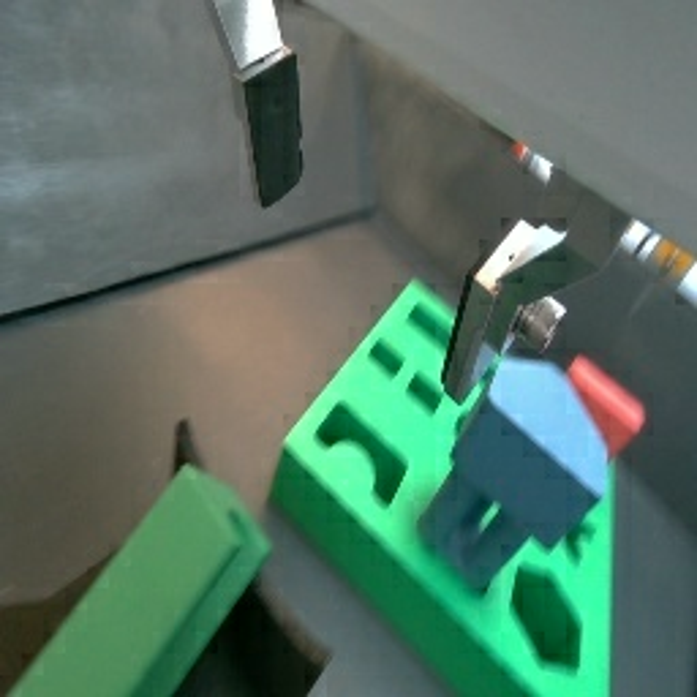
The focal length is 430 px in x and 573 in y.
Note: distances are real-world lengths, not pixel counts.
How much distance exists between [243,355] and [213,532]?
22.0 centimetres

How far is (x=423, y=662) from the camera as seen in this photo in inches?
11.00

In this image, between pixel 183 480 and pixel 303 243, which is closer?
pixel 183 480

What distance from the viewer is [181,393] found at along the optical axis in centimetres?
33.2

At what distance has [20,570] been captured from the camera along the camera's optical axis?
0.232 metres

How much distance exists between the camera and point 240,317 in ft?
1.323

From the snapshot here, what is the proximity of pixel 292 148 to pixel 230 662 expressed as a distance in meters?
0.208

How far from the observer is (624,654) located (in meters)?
0.338

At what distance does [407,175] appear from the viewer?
0.587 metres

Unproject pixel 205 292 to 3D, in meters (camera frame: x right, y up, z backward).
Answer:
(-0.129, 0.040, -0.405)

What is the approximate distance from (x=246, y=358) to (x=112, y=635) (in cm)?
23.1

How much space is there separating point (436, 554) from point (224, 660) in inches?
5.29

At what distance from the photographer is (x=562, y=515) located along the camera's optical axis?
0.208 meters

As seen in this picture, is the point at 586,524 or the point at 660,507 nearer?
the point at 586,524

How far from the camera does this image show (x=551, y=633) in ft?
0.964

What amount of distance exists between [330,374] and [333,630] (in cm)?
17.5

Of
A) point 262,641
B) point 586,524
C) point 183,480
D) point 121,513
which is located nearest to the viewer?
point 183,480

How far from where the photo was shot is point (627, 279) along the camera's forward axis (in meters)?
0.457

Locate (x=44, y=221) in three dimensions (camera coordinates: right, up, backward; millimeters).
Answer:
(-230, 74, -328)

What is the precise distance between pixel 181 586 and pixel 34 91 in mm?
328

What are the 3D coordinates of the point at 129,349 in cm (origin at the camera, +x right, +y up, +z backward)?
(-16.9, -0.1, -33.9)

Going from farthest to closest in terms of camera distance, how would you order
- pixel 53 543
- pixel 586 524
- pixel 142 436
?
pixel 586 524, pixel 142 436, pixel 53 543

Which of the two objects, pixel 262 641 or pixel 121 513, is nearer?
pixel 262 641
